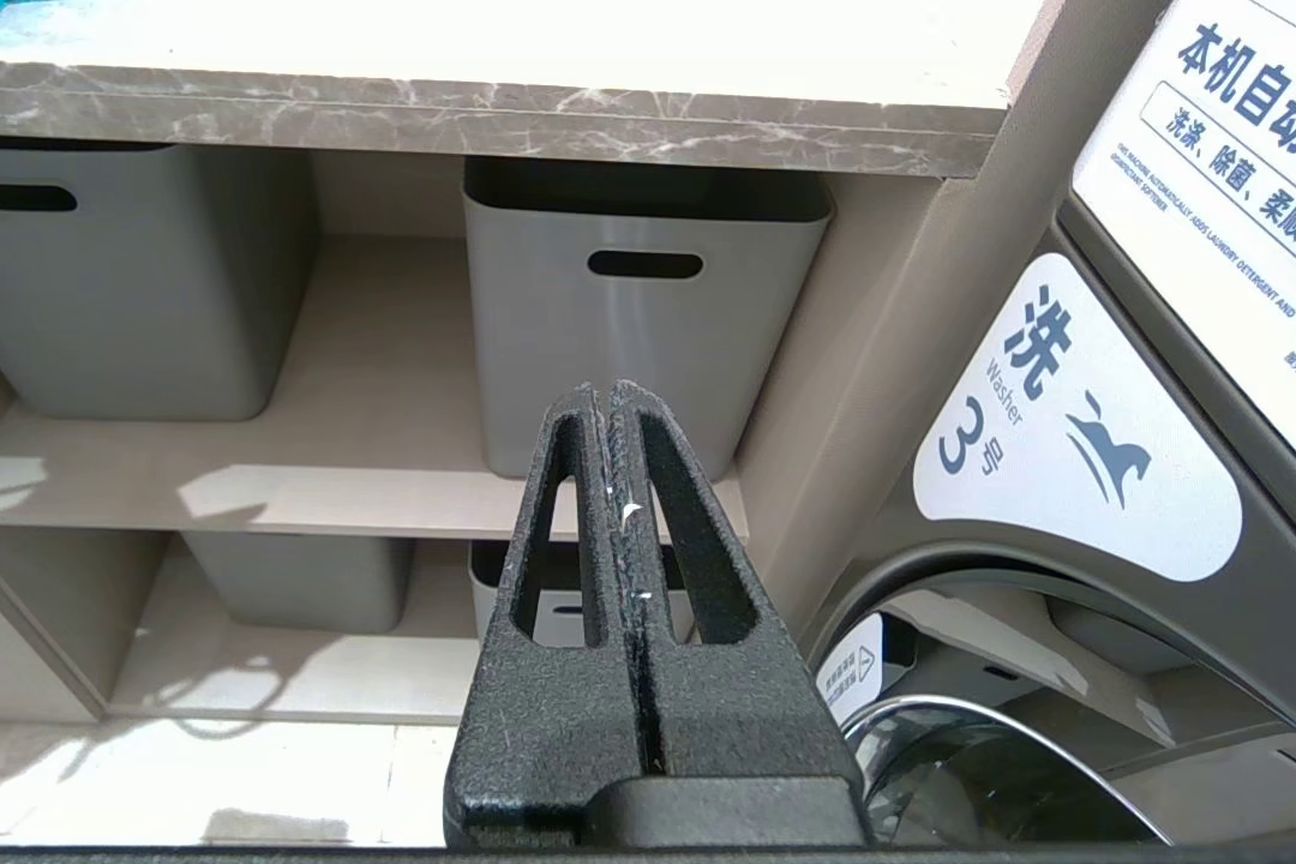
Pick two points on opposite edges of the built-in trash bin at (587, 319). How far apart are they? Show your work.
Actual size ≈ 22.9 cm
Edges: (476, 315), (783, 328)
Apparent size = √((783 − 476)² + (328 − 315)²) = 307 px
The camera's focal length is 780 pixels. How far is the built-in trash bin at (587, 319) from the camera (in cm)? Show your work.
Distance from the camera = focal length × actual size ÷ apparent size = 780 × 22.9 ÷ 307 = 58.2 cm
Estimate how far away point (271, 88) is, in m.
0.357
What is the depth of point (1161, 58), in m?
0.261
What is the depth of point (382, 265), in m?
0.966
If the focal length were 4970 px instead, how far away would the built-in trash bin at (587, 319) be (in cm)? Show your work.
Distance from the camera = focal length × actual size ÷ apparent size = 4970 × 22.9 ÷ 307 = 370.7 cm
